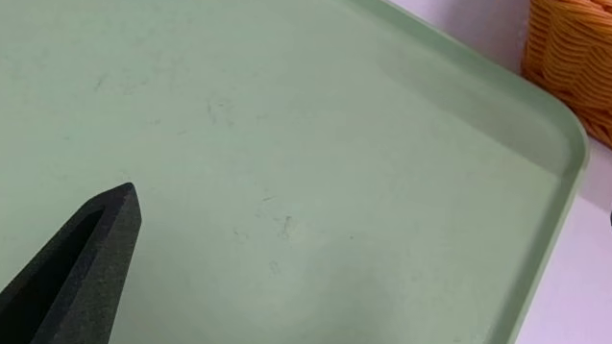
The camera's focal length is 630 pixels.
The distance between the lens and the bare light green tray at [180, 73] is 31.4 centimetres.
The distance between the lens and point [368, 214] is 28.6 centimetres.
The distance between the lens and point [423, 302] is 26.5 centimetres.
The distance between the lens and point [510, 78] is 34.7 centimetres.
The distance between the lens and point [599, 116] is 33.7 centimetres.
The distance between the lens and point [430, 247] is 28.2 centimetres.
